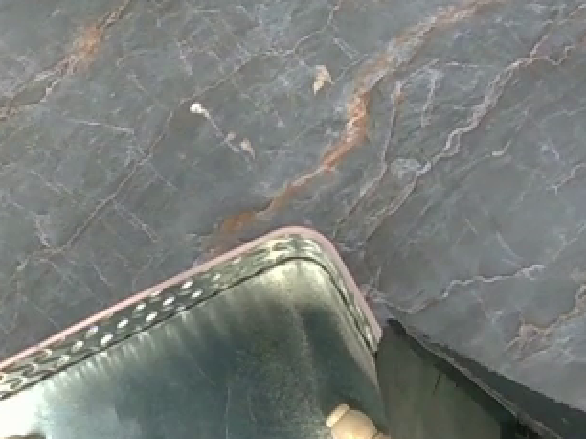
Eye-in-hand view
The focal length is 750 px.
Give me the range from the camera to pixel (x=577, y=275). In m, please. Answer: Somewhere near 0.270 meters.
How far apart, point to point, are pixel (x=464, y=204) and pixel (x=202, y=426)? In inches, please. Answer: Straight line: 4.8 inches.
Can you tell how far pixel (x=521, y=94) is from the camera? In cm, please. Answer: About 28.8 centimeters from the camera.
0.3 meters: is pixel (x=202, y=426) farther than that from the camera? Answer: no
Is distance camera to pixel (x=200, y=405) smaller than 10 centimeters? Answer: no
